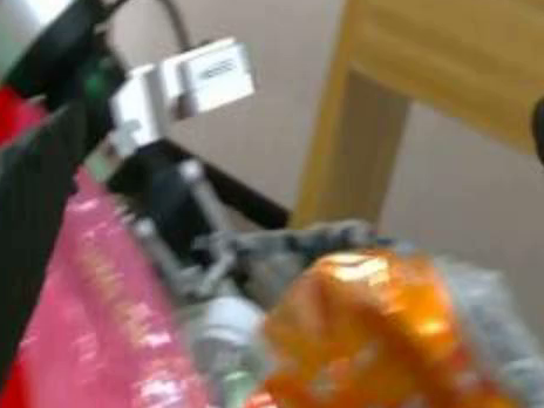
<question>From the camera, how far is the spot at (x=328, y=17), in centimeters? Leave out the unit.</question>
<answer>110.1</answer>
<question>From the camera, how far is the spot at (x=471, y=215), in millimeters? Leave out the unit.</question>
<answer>1060</answer>
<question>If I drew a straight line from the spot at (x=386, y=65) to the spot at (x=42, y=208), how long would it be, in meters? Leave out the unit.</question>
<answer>0.370</answer>
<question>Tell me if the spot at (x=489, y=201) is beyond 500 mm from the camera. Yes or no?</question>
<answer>Yes</answer>
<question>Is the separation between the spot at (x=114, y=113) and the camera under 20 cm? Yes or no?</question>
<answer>No</answer>
